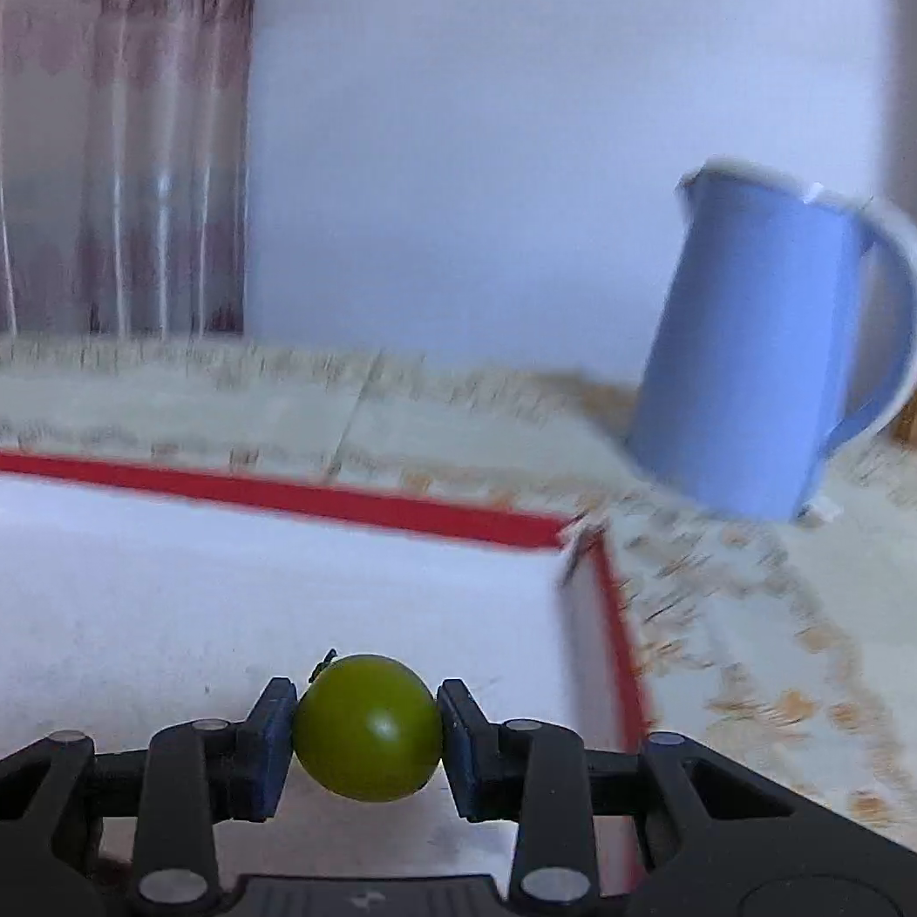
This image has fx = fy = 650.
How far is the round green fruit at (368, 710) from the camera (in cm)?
13.2
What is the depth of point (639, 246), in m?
0.900
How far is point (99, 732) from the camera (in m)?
0.208
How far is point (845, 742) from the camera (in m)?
0.218
